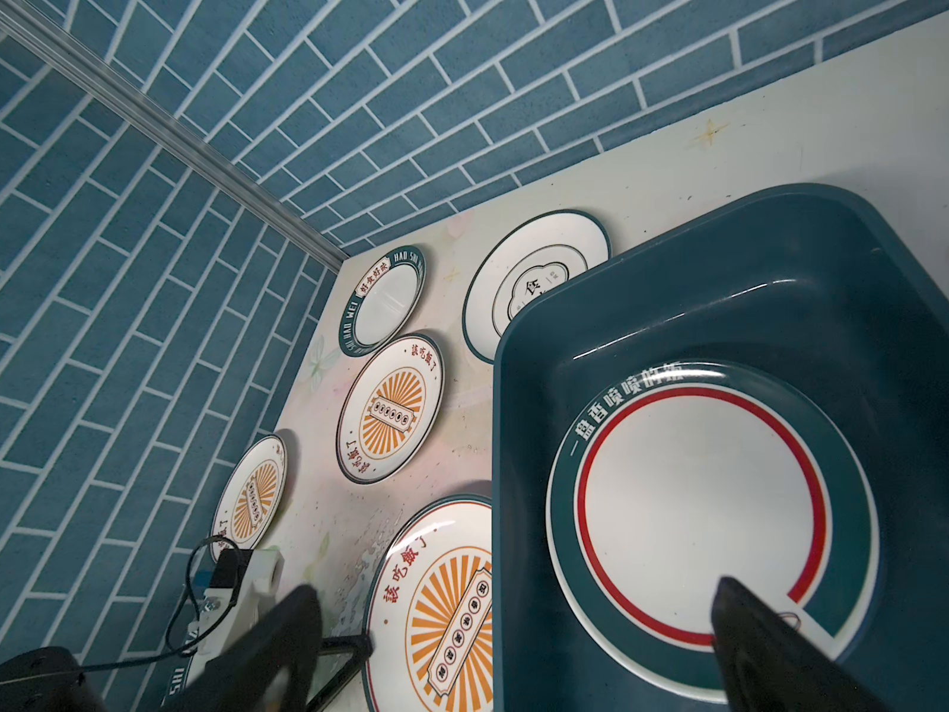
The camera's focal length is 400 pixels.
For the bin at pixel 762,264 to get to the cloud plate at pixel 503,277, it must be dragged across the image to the left.
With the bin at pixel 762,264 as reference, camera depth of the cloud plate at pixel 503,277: farther.
